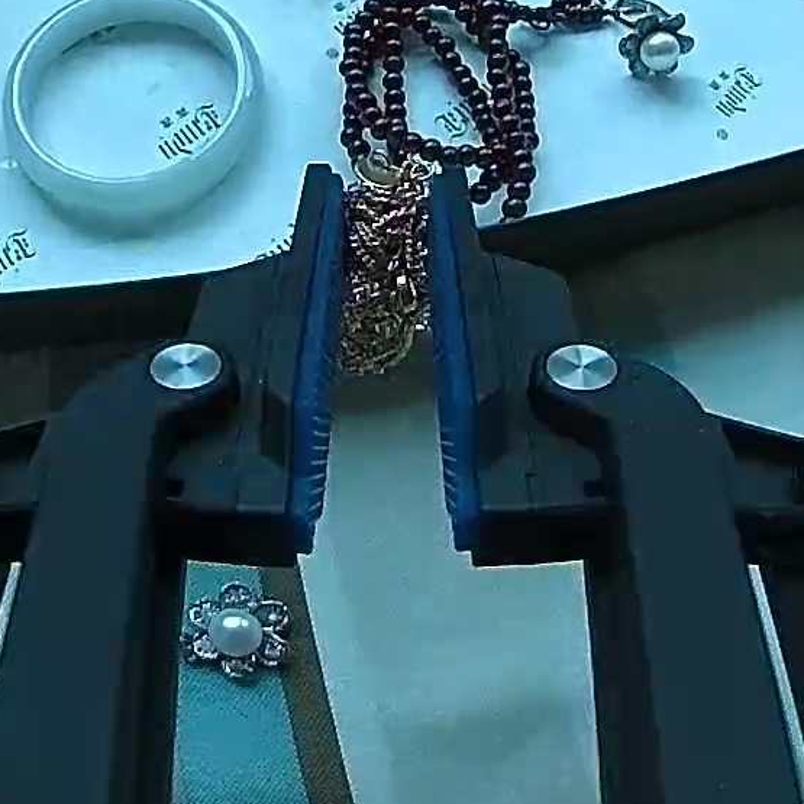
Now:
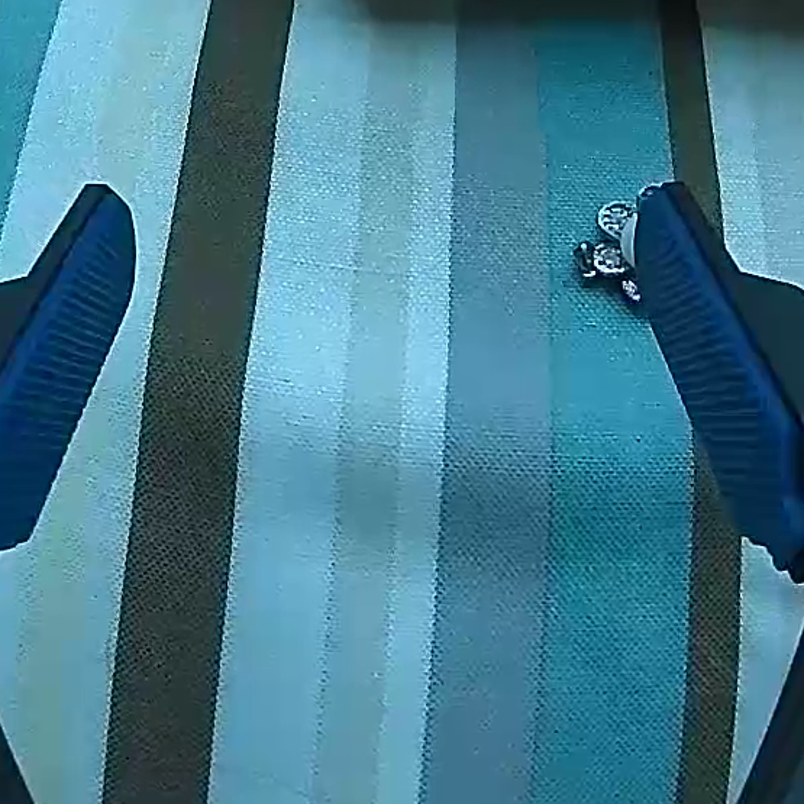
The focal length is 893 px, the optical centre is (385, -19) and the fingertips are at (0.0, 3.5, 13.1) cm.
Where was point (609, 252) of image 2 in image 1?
[203, 641]
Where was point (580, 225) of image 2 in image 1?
[178, 620]
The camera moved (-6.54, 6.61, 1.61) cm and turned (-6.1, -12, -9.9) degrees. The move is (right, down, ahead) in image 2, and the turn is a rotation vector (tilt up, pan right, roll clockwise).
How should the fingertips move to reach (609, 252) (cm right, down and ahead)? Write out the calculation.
Match in image 1: (203, 641)
Lens distortion: too large to triangulate
Depth by eye ≈ 14.6 cm
Right of the camera ≈ 3.9 cm
Down from the camera ≈ 4.7 cm
Offset = (right, down, depth) − fingertips = (3.9, 4.7, 14.6) − (0.0, 3.5, 13.1) = (3.9, 1.2, 1.5) cm
Between the fingers? maybe
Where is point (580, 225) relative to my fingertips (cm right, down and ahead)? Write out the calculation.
Match in image 1: (178, 620)
Lens distortion: too large to triangulate
Depth by eye ≈ 15.2 cm
Right of the camera ≈ 3.5 cm
Down from the camera ≈ 4.3 cm
Offset = (right, down, depth) − fingertips = (3.5, 4.3, 15.2) − (0.0, 3.5, 13.1) = (3.5, 0.8, 2.1) cm
Between the fingers? no
